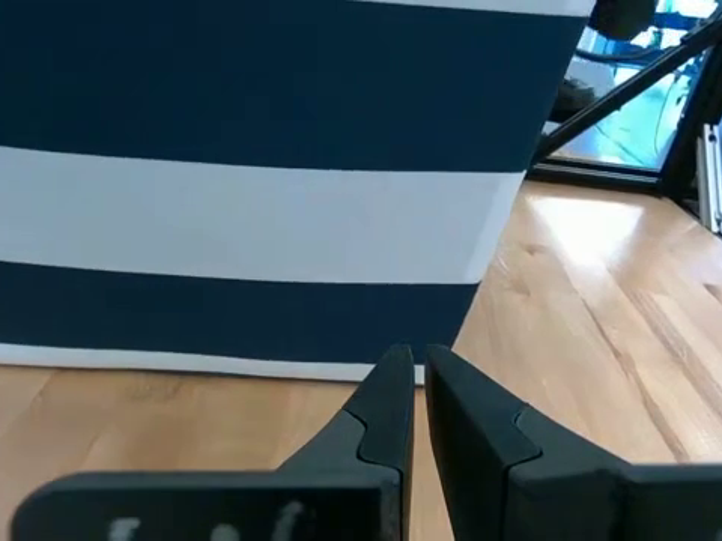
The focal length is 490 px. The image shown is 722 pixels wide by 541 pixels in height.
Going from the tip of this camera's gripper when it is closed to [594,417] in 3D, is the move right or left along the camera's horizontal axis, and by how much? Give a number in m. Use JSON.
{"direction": "right", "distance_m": 0.139}

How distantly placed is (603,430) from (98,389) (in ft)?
1.015

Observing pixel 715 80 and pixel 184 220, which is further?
pixel 715 80

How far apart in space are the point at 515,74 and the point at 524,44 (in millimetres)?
11

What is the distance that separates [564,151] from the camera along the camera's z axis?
2.413ft

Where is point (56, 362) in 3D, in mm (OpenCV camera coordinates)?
(-185, 56, 295)

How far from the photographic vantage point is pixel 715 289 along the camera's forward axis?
1.543 ft

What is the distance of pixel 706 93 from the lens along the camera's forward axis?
2.044ft

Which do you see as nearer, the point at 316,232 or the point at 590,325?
the point at 316,232

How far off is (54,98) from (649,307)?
1.504ft

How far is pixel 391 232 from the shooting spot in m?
0.233

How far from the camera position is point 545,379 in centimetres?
33.4

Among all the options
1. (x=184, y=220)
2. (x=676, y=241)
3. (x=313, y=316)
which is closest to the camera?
(x=184, y=220)

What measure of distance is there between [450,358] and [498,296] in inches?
13.36

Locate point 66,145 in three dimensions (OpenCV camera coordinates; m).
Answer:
(-0.123, -0.053, 0.205)

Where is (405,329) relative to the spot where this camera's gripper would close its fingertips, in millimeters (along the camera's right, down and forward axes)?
(13, 13, 167)

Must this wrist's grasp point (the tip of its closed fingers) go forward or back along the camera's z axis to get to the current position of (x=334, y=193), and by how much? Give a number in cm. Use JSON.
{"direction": "forward", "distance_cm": 11.1}

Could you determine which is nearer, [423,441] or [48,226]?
[48,226]

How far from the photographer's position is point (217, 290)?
25.9 centimetres

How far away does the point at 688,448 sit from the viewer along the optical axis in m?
0.293

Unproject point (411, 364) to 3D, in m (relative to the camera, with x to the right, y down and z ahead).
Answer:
(0.010, 0.018, 0.095)

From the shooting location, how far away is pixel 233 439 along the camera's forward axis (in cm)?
26.9

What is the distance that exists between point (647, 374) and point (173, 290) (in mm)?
328

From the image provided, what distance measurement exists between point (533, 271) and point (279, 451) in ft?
1.009

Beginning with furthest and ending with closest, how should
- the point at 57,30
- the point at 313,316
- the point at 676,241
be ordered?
the point at 676,241 → the point at 313,316 → the point at 57,30

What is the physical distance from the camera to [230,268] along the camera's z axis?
0.817ft

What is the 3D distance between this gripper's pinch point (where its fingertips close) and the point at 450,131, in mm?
122
